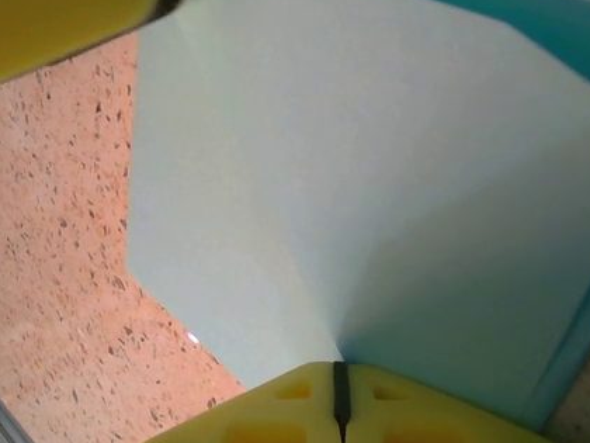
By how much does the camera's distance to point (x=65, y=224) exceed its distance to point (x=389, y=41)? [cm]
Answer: 9.5cm
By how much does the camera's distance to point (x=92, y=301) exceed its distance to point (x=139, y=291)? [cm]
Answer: 2.4cm
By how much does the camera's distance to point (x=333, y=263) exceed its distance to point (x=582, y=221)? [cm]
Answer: 3.0cm
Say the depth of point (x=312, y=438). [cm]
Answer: 6.8cm
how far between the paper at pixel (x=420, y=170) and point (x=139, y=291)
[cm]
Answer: 9.3cm
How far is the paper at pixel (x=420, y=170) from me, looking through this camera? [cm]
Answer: 7.3cm
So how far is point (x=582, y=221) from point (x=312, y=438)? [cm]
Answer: 4.1cm
